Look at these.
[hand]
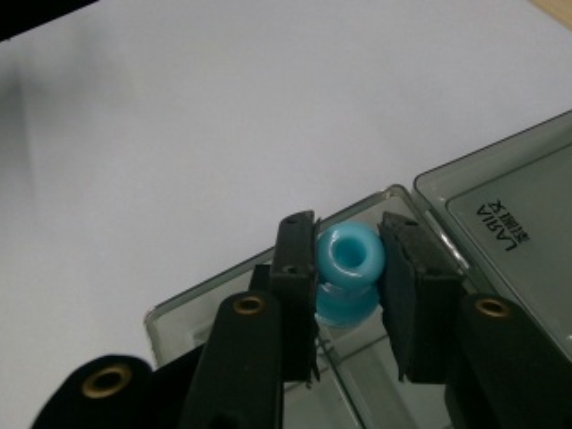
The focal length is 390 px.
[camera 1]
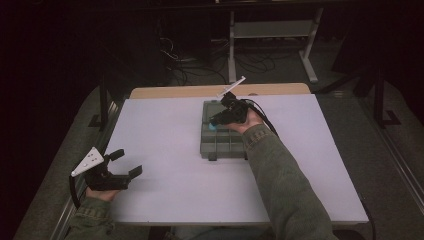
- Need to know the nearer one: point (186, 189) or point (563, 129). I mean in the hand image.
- Point (563, 129), by the look of it.
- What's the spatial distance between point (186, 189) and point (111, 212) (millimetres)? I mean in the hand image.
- Straight line: 52 mm.
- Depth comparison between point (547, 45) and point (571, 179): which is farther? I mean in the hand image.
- That's point (547, 45).
